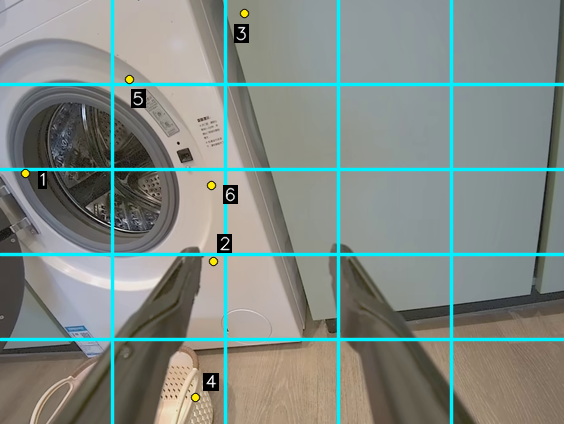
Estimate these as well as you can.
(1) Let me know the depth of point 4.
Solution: Point 4 appears at a camera distance of 50.9 centimetres.
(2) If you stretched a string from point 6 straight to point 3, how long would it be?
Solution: Straight-line distance, point 6 to point 3: 25.9 centimetres.
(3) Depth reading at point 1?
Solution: Looking through the camera, point 1 is about 56.6 centimetres away.
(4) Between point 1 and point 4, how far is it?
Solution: The Euclidean distance from point 4 to point 1 measures 51.7 centimetres.
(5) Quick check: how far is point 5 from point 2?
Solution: Point 5 and point 2 sit about 34.7 centimetres from each other.
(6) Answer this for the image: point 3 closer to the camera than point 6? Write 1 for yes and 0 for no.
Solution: 1
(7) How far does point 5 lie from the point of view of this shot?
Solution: As far as I can tell, point 5 is 46.3 centimetres from the camera.
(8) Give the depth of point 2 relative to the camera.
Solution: Seen from the camera, point 2 lies at a depth of 60.9 centimetres.
